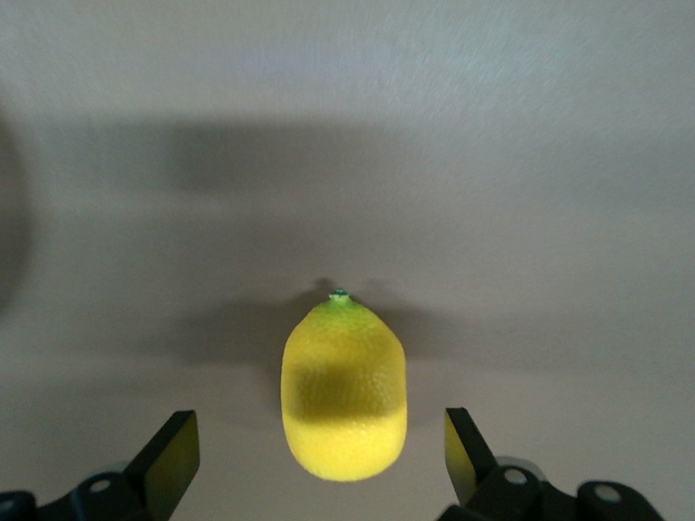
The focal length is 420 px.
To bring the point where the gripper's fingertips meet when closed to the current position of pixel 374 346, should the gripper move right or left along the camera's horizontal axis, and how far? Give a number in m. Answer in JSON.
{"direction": "right", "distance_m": 0.021}

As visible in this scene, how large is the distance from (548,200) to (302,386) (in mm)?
141

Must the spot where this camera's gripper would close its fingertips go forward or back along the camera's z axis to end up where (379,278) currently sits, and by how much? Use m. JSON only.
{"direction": "forward", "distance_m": 0.046}

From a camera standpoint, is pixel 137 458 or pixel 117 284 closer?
pixel 137 458

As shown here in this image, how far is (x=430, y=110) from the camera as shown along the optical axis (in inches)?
7.23

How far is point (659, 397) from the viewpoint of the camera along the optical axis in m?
0.231

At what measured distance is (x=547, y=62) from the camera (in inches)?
6.95

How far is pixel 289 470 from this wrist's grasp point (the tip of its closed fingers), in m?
0.113

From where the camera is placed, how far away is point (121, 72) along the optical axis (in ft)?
0.591

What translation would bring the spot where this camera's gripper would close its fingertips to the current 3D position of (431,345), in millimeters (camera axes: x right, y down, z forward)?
(54, -16, 59)

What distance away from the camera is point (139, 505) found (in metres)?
0.094

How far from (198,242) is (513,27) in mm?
170

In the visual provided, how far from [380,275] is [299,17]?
119 millimetres

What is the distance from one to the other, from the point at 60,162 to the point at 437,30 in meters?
0.179

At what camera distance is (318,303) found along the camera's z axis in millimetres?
215

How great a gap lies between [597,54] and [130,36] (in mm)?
197

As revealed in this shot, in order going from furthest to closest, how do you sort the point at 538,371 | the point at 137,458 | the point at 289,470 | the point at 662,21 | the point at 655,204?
1. the point at 289,470
2. the point at 538,371
3. the point at 655,204
4. the point at 662,21
5. the point at 137,458

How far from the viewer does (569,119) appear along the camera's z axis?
18.4 centimetres

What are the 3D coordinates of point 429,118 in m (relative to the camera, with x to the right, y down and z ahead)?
(0.035, -0.063, 0.185)

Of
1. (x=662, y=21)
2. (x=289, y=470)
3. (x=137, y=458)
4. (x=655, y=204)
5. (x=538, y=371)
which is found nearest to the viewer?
(x=137, y=458)

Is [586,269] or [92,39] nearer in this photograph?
[92,39]

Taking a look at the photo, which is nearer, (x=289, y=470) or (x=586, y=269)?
(x=586, y=269)

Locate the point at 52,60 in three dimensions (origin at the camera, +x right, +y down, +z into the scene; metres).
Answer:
(-0.128, -0.087, 0.179)

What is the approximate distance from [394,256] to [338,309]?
0.131 ft

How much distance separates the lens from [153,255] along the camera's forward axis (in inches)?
8.18

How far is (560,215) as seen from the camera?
0.198m

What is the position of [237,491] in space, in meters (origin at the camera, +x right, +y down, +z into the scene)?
(-0.070, 0.142, 0.258)
